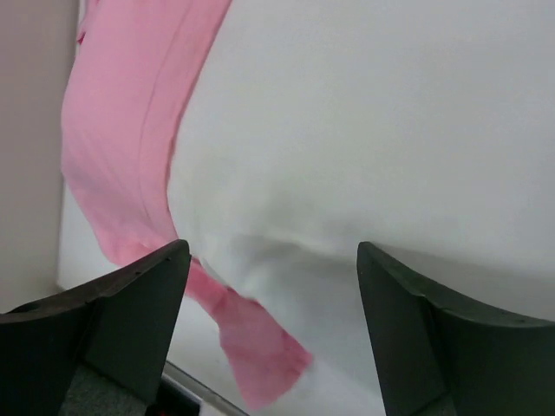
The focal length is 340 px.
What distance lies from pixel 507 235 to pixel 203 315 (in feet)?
1.32

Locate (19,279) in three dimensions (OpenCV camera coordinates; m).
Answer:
(-0.462, 0.129, 0.585)

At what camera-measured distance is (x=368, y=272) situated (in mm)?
132

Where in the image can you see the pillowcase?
[121,130]

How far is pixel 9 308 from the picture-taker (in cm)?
58.2

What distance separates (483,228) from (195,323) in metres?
0.41

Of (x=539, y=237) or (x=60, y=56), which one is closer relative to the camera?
(x=539, y=237)

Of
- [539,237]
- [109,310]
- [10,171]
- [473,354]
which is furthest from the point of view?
[10,171]

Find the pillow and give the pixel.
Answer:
(373,130)

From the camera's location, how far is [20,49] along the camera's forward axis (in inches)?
20.21

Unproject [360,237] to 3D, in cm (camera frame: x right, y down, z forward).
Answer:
(3.3, 1.4, 14.9)

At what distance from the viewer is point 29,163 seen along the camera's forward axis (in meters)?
0.56

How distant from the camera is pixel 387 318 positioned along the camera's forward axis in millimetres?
108

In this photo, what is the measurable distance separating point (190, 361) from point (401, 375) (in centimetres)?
44.1

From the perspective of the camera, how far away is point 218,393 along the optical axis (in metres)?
0.45

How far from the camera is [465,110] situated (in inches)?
4.92

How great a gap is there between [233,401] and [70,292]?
415 mm

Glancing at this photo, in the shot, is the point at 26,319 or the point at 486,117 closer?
the point at 26,319

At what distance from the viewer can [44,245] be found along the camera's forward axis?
1.991 feet
